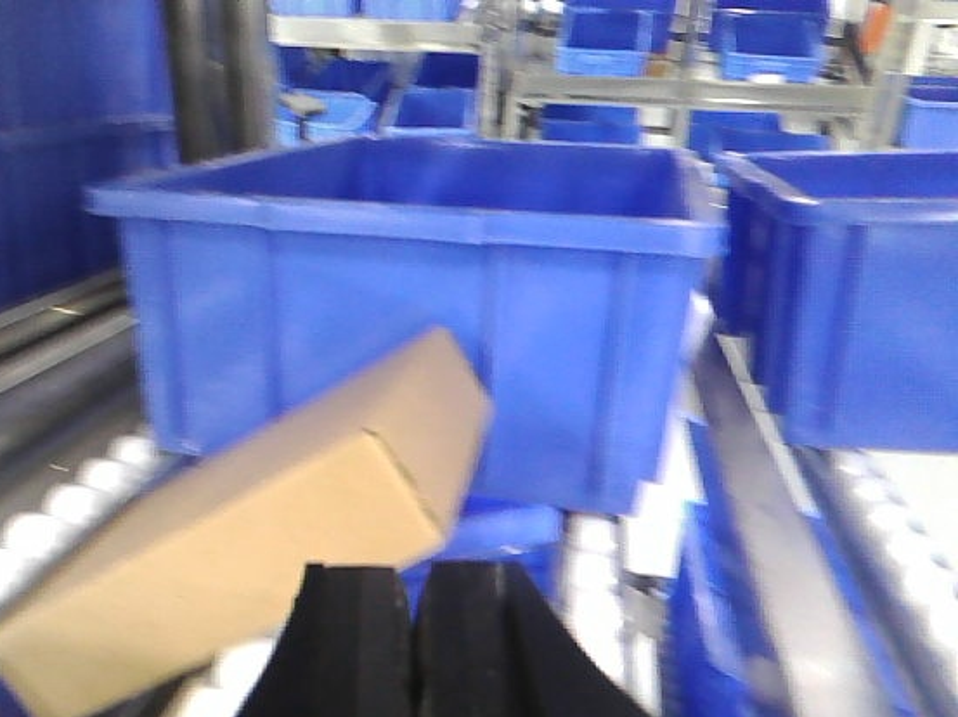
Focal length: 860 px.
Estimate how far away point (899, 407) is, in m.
0.565
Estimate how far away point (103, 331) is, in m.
0.778
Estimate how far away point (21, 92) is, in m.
0.770
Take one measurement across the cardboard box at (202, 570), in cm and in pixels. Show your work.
Real span ≈ 25.0 cm
Edges: (6, 682), (489, 409)
Span in pixels = √((489 − 6)² + (682 − 409)²) = 555 px
